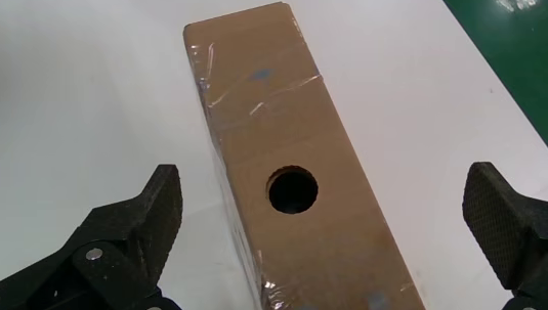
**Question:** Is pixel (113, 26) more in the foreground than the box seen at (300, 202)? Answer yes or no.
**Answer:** No.

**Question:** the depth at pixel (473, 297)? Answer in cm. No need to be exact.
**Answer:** I'd say 37 centimeters.

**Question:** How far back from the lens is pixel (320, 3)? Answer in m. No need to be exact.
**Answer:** Close to 0.50 meters.

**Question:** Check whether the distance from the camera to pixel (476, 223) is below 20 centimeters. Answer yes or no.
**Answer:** Yes.

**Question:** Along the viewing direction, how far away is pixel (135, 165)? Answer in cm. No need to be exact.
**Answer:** 43 centimeters.

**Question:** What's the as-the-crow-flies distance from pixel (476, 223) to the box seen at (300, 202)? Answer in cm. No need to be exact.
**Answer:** Around 6 centimeters.

